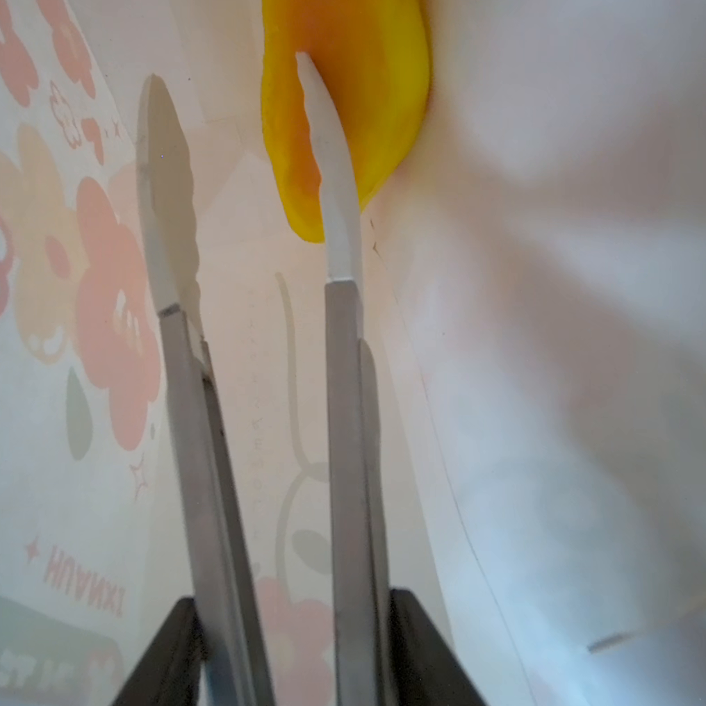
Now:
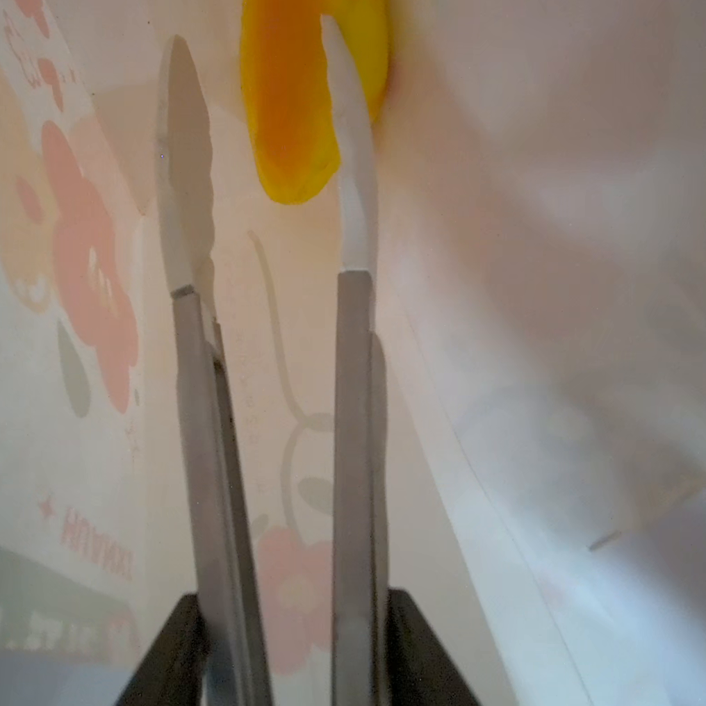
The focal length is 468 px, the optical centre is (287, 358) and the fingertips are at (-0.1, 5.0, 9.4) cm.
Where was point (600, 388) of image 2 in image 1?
[612, 472]
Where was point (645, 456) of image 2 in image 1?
[658, 557]
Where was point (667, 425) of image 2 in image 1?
[678, 518]
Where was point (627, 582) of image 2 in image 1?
[629, 692]
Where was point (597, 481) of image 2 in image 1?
[603, 576]
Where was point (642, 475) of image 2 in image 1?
[654, 577]
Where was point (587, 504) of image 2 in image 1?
[590, 600]
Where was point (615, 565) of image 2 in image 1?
[616, 671]
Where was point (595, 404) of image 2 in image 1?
[606, 489]
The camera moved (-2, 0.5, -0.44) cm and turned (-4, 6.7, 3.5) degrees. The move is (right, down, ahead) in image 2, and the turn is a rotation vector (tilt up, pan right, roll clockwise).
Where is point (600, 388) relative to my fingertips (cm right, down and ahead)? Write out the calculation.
Match in image 1: (612, 472)
Lens distortion: small
Without the rotation = (612, 472) rotated by (4, -6.7, -3.5) degrees = (538, 415)
Shift in x = 538 - 600 = -62 px
Pixels from centre = 538 - 287 = 251 px
Depth = (focal length × move right - pixels from centre × move ahead) / shift = (468 × (-2) - 251 × (-0.44)) / (-62) = (-936 - (-110.44)) / (-62) = -825.56 / (-62) = 13.3 cm
Right of the camera = (x - centre x) × depth / focal length = (600 - 287) × 13.3 / 468 = 8.9 cm
Down from the camera = (y - centre y) × depth / focal length = (388 - 358) × 13.3 / 468 = 0.9 cm
Offset = (right, down, depth) - fingertips = (8.9, 0.9, 13.3) - (-0.1, 5.0, 9.4) = (9.0, -4.1, 3.9) cm
Between the fingers? no
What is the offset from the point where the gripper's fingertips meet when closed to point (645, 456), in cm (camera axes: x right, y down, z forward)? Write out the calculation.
Match in image 1: (658, 557)
Lens distortion: small
Without the rotation = (658, 557) rotated by (4, -6.7, -3.5) degrees = (578, 487)
Shift in x = 578 - 645 = -67 px
Pixels from centre = 578 - 287 = 291 px
Depth = (focal length × move right - pixels from centre × move ahead) / shift = (468 × (-2) - 291 × (-0.44)) / (-67) = (-936 - (-128.04)) / (-67) = -807.96 / (-67) = 12.1 cm
Right of the camera = (x - centre x) × depth / focal length = (645 - 287) × 12.1 / 468 = 9.3 cm
Down from the camera = (y - centre y) × depth / focal length = (456 - 358) × 12.1 / 468 = 2.5 cm
Offset = (right, down, depth) - fingertips = (9.3, 2.5, 12.1) - (-0.1, 5.0, 9.4) = (9.4, -2.5, 2.7) cm
Between the fingers? no
